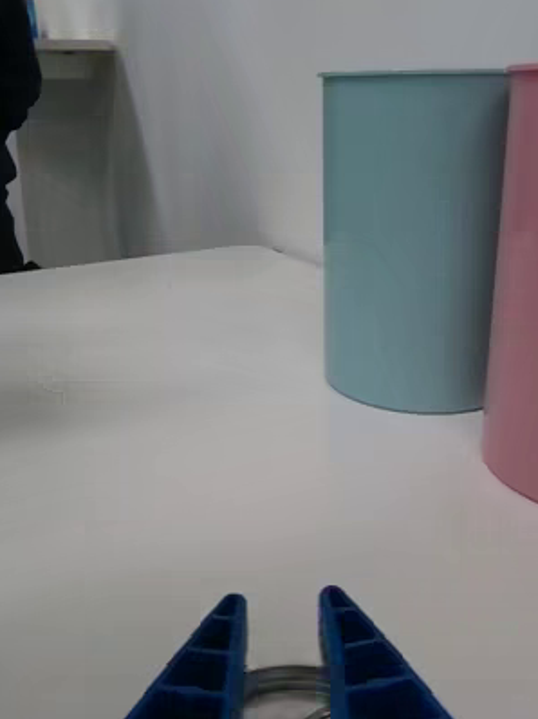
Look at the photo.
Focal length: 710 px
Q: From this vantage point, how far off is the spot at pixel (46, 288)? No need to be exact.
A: Close to 33 inches.
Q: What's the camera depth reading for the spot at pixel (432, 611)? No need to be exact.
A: The camera is 12 inches from the spot at pixel (432, 611).
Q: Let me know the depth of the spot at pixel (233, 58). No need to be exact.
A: Maybe 41 inches.
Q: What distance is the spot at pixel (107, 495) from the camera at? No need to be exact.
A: The spot at pixel (107, 495) sits about 16 inches away.
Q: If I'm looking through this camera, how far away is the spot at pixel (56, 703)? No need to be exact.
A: Around 10 inches.
